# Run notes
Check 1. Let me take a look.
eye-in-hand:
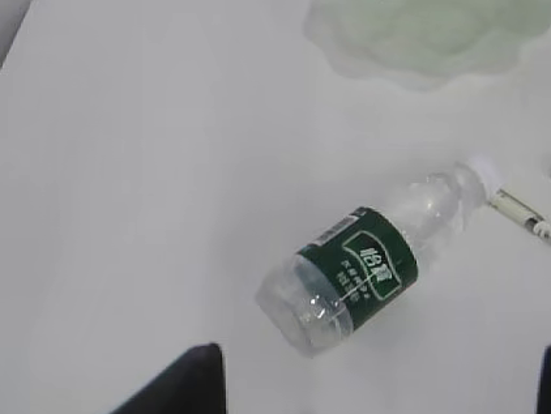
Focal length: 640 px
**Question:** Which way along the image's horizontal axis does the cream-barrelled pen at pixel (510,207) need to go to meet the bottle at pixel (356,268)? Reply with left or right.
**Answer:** left

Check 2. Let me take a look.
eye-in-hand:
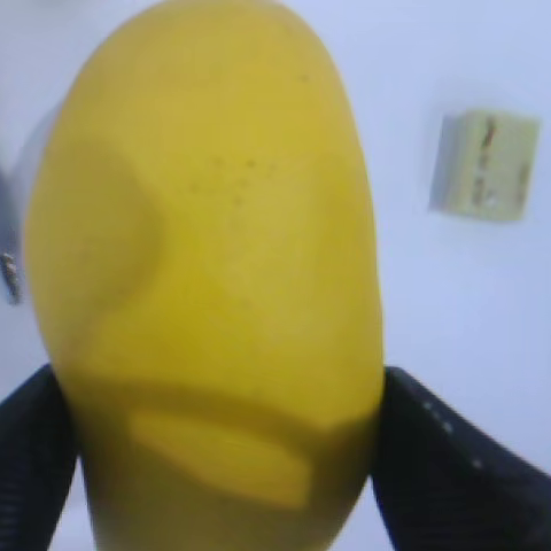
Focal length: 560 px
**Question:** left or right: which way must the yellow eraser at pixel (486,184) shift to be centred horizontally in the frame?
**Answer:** left

